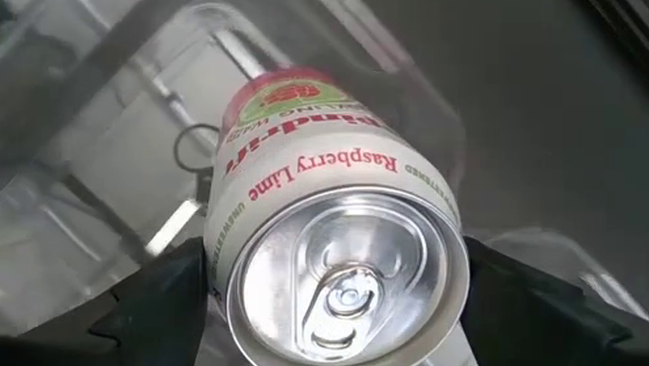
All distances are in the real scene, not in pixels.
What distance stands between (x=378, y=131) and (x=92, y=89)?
0.207 metres

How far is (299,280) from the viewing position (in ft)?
0.317

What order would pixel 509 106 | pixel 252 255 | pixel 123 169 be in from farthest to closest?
pixel 509 106
pixel 123 169
pixel 252 255

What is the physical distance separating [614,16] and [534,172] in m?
0.106

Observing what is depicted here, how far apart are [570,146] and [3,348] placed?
0.307m

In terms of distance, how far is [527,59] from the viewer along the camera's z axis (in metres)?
0.271

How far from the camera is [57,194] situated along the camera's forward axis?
0.240 meters

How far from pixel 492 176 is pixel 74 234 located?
0.259 metres

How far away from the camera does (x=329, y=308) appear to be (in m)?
0.100

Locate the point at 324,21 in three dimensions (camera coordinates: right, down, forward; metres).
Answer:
(0.000, -0.096, 0.253)

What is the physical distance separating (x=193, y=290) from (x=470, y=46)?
240 millimetres

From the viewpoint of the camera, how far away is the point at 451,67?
26.5 cm

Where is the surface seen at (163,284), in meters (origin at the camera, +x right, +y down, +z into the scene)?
(-0.029, 0.018, 0.073)

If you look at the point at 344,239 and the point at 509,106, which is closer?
the point at 344,239

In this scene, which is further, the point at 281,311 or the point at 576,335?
the point at 281,311

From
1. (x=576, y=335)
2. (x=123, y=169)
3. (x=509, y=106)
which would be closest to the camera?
(x=576, y=335)

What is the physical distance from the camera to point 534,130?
0.902 feet

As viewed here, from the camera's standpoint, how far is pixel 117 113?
0.240 meters

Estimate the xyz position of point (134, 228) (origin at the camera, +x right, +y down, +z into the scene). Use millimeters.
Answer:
(-115, 28, 247)

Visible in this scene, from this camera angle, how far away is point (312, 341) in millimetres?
103

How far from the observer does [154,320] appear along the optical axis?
6.5 centimetres

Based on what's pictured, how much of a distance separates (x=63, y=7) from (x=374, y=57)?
18.5 centimetres

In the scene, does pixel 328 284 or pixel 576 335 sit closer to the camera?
pixel 576 335
